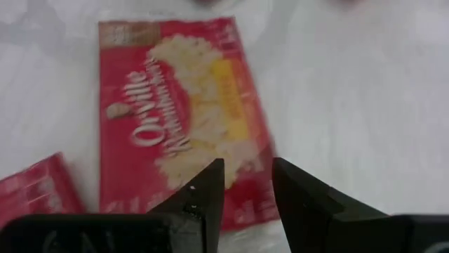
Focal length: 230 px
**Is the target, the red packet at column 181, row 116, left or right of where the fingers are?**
Left

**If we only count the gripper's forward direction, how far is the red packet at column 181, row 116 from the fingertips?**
Approximately 0.04 m

